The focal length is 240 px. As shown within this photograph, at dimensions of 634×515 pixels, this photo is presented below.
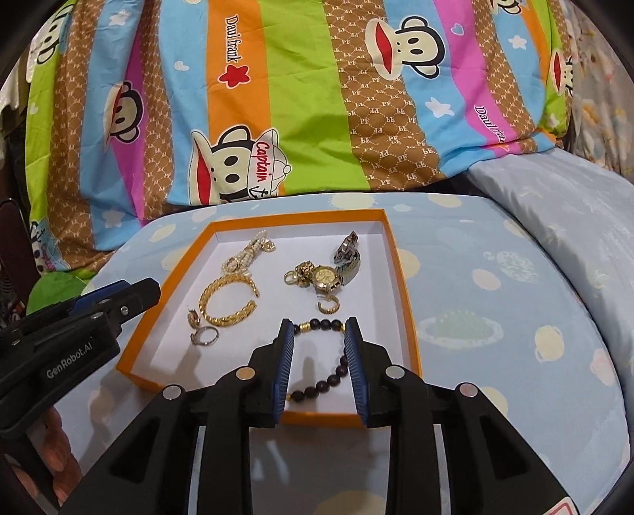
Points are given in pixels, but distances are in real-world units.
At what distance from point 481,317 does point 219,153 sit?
1.586 ft

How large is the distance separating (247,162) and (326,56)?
11.60 inches

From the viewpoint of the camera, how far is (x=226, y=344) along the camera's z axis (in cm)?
17.9

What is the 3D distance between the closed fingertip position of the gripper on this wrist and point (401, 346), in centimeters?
6.6

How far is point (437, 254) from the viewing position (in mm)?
229

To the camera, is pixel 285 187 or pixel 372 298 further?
pixel 285 187

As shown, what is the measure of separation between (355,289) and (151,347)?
188mm

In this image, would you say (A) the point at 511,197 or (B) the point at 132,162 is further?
(B) the point at 132,162

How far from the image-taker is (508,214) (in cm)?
27.5

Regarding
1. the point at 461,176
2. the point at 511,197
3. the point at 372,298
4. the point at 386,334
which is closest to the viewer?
the point at 386,334

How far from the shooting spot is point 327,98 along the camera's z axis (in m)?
0.395

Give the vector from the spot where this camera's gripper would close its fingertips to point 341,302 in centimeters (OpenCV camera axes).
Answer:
(1.7, -0.7, 7.0)

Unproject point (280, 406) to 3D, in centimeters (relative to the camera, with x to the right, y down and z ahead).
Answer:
(-1.3, 4.7, 7.2)

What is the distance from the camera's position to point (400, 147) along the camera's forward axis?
0.374 m

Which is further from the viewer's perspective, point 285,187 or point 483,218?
point 285,187

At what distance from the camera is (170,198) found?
17.61 inches

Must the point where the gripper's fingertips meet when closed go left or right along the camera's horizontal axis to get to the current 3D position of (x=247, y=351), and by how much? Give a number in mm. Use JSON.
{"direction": "left", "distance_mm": 55}

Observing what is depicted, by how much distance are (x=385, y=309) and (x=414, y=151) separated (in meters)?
0.310

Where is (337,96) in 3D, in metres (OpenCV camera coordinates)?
(0.036, -0.330, 0.395)

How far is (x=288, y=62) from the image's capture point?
1.264ft

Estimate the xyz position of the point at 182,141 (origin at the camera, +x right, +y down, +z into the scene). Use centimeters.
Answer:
(-29.5, -27.2, 42.3)

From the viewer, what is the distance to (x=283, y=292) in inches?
8.56

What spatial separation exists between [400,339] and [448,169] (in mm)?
339

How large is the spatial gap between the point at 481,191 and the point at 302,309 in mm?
361

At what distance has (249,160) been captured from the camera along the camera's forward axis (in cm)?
43.5

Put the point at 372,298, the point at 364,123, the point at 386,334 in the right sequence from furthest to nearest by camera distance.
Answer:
the point at 364,123 > the point at 372,298 > the point at 386,334

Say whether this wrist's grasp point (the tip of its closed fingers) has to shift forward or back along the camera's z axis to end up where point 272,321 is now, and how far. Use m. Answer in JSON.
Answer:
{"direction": "forward", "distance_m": 0.063}
